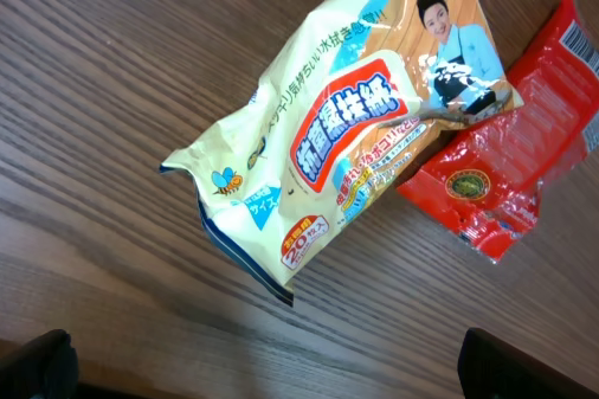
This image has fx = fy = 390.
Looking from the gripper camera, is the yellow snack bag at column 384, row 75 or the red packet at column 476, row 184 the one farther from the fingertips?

the red packet

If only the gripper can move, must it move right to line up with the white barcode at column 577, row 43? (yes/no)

yes

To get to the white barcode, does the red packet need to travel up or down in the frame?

up

